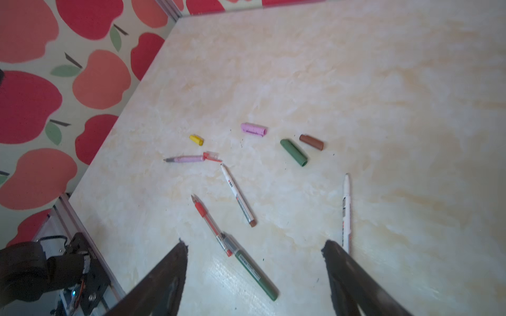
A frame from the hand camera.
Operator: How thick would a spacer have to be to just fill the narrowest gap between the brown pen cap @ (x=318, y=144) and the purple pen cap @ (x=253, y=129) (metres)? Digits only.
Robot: 0.067
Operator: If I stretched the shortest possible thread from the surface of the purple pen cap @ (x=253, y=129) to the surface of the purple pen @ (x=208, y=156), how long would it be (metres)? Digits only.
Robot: 0.076
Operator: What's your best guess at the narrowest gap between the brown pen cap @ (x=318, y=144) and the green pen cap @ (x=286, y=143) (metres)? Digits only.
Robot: 0.013
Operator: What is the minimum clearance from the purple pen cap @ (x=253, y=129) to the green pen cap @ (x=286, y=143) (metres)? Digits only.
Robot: 0.038
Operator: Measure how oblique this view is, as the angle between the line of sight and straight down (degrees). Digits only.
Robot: 31
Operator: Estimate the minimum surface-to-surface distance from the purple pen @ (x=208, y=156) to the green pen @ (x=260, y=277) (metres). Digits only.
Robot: 0.133
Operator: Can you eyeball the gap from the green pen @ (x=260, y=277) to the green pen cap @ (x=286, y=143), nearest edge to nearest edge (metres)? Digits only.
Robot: 0.160
